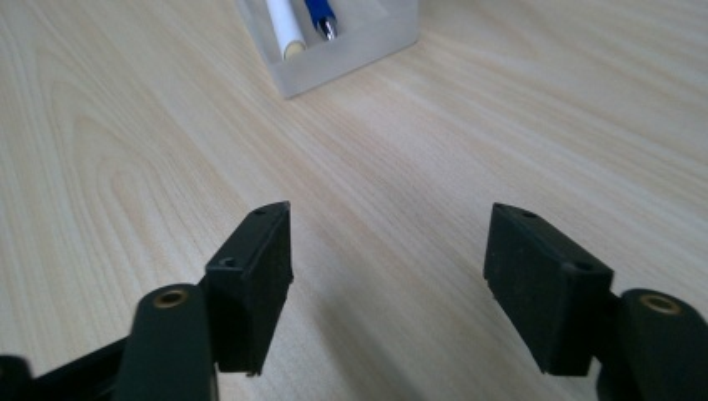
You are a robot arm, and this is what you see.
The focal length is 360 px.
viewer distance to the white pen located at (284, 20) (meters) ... 0.174
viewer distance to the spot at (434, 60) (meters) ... 0.163
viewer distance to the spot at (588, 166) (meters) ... 0.126
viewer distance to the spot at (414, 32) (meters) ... 0.168
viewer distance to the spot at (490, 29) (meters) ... 0.168
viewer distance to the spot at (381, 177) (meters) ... 0.138
